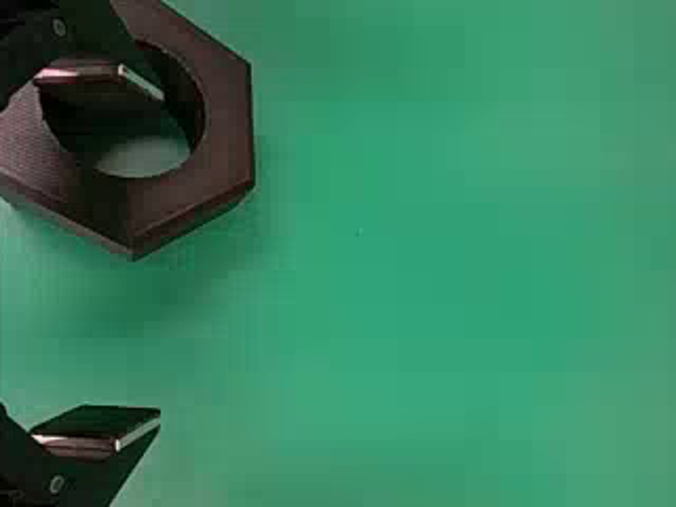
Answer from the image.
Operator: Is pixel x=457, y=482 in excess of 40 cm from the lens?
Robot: nope
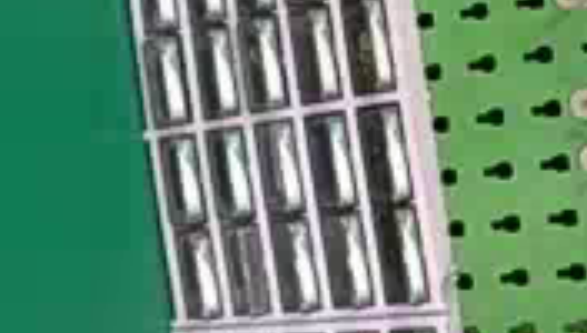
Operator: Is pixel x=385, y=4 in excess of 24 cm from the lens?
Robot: yep
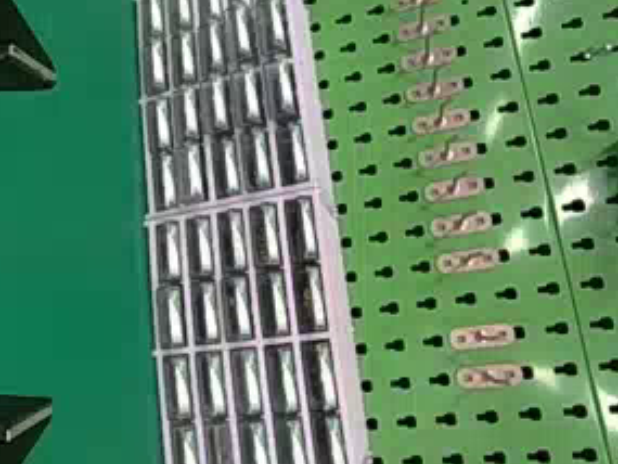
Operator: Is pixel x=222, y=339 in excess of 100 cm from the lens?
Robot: nope
